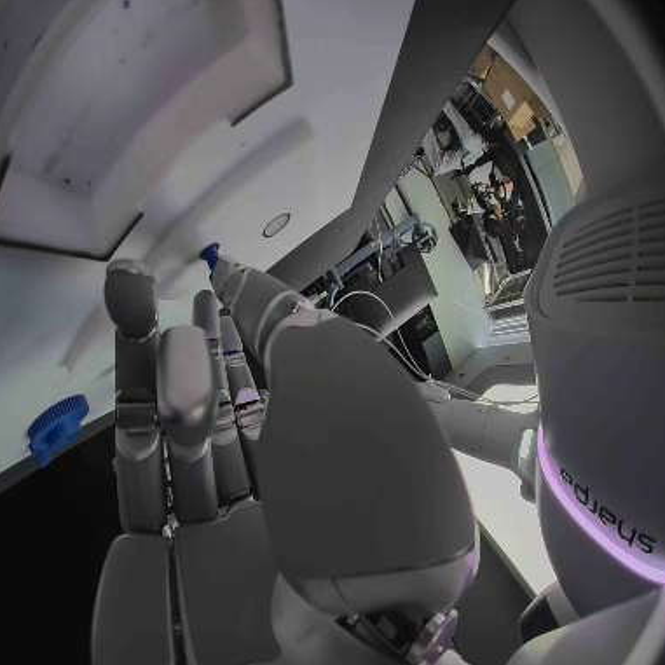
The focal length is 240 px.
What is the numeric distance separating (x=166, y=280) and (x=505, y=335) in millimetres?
4210

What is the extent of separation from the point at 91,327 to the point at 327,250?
1.161 feet

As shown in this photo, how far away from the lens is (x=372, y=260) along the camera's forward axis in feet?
5.330

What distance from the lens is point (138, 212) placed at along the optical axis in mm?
46

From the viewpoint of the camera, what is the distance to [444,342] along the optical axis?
3.528 meters

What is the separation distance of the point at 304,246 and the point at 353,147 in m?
0.163

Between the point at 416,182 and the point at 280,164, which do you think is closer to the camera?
the point at 280,164

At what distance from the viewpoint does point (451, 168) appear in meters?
2.164

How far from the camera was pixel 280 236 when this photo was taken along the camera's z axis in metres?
0.179

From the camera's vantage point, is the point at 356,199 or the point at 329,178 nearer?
the point at 329,178

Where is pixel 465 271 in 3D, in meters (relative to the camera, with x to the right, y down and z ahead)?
(2.049, -0.768, 3.329)

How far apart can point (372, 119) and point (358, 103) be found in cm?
2.7

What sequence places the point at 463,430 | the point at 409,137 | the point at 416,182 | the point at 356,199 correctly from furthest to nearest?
the point at 416,182 → the point at 463,430 → the point at 356,199 → the point at 409,137

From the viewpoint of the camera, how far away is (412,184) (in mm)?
3020

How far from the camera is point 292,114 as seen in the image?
8.0cm

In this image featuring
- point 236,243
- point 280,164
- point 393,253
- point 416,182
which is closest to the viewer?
point 280,164

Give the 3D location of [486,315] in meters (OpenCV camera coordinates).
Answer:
(2.524, -0.268, 3.465)

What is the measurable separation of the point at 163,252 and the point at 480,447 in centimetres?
53.7

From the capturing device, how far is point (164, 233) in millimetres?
81

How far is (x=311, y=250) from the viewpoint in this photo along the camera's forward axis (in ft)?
1.092

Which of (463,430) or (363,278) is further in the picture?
(363,278)

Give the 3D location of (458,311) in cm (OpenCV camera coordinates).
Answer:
(197.4, -28.6, 345.3)

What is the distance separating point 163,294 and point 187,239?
4.2 centimetres
